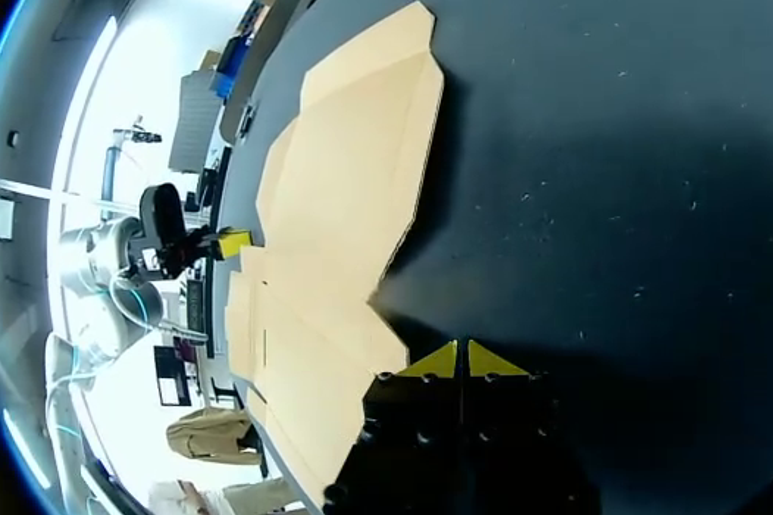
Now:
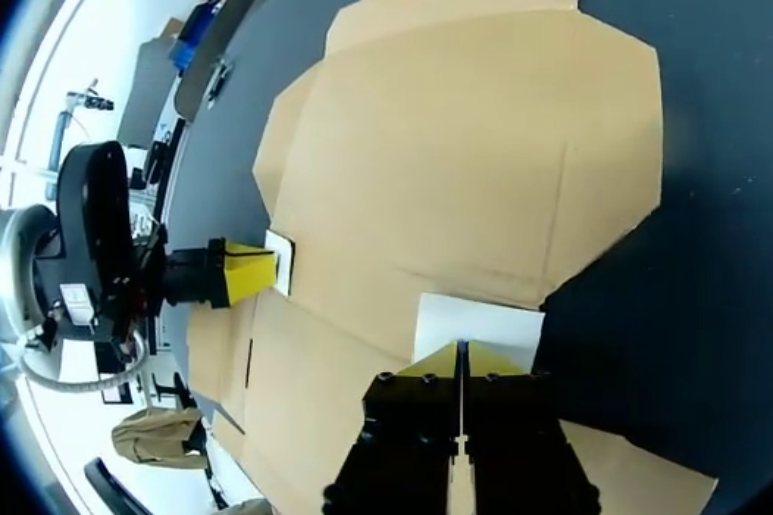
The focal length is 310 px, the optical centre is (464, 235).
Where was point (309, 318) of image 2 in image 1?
[288, 310]
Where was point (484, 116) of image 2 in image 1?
[361, 164]
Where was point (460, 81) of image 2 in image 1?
[355, 136]
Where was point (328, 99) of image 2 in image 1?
[300, 150]
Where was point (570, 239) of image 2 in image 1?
[388, 256]
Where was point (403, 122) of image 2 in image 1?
[328, 171]
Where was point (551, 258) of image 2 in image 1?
[379, 270]
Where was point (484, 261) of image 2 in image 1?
[353, 271]
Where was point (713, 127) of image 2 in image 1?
[507, 139]
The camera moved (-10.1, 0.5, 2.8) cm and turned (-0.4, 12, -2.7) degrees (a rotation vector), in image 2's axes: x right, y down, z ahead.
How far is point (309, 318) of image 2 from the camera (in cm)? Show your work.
Same point in image 1: (288, 310)
Lens distortion: too large to triangulate
Estimated depth ≈ 15.8 cm
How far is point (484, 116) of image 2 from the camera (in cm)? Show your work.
Same point in image 1: (361, 164)
Lens distortion: small
Corrected for the turn = (361, 164) rotated by (0.4, -12, 2.7) degrees = (286, 148)
Disparity in x = 286 − 484 = -198 px
Pixels from centre = 286 − 464 = -178 px
Depth = (focal length × move right − pixels from centre × move ahead) ÷ disparity = (310 × (-10.1) − (-178) × 2.8) ÷ (-198) = (-3131 − (-498.4)) ÷ (-198) = -2632.6 ÷ (-198) = 13.3 cm
